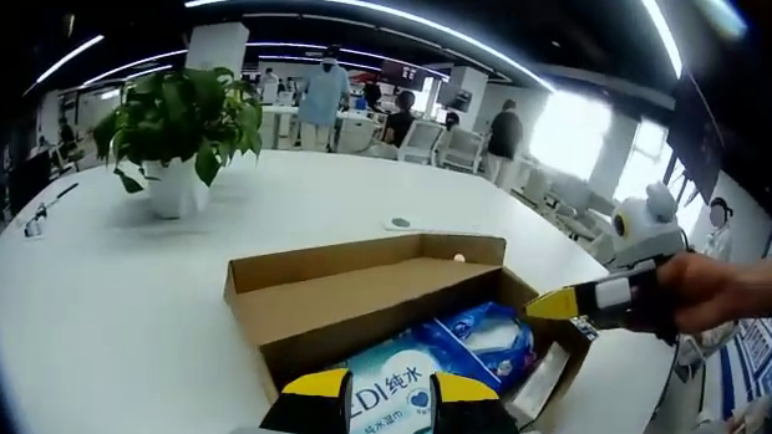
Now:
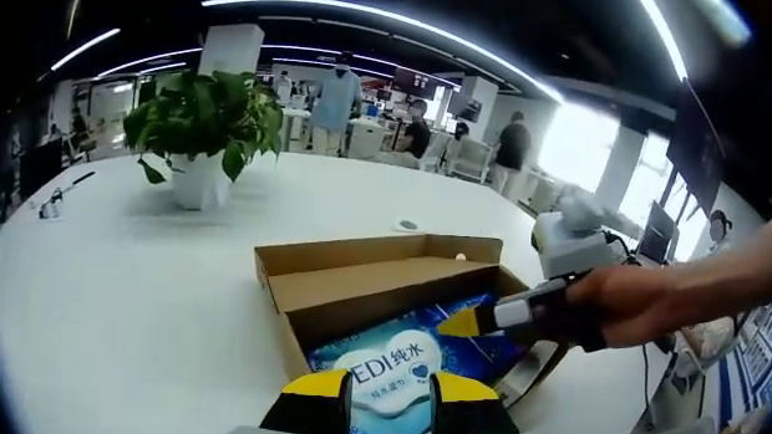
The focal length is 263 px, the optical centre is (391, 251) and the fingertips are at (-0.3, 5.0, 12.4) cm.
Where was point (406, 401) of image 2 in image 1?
out of view
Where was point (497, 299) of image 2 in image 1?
[504, 306]
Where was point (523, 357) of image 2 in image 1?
[533, 374]
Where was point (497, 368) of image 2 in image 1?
[504, 388]
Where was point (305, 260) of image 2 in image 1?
[286, 271]
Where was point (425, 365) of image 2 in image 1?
[426, 392]
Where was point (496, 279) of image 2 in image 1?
[499, 283]
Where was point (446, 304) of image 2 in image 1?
[446, 317]
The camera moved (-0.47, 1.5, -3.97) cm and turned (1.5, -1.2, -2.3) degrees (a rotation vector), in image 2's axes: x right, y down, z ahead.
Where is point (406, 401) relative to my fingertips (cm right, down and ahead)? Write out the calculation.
Match in image 1: out of view, so can't triangulate
Depth ≈ 20.0 cm
Right of the camera ≈ 1.3 cm
Down from the camera ≈ 12.8 cm
Offset = (right, down, depth) − fingertips = (1.3, 12.8, 20.0) − (-0.3, 5.0, 12.4) = (1.6, 7.8, 7.6) cm
If I closed now, would that point be between the fingertips? no
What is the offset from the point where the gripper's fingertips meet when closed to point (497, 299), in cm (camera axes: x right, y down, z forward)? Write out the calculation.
Match in image 1: (504, 306)
Lens distortion: too large to triangulate
Depth ≈ 32.1 cm
Right of the camera ≈ 13.8 cm
Down from the camera ≈ 6.2 cm
Offset = (right, down, depth) − fingertips = (13.8, 6.2, 32.1) − (-0.3, 5.0, 12.4) = (14.1, 1.2, 19.7) cm
If I closed now, would that point be between the fingertips? no
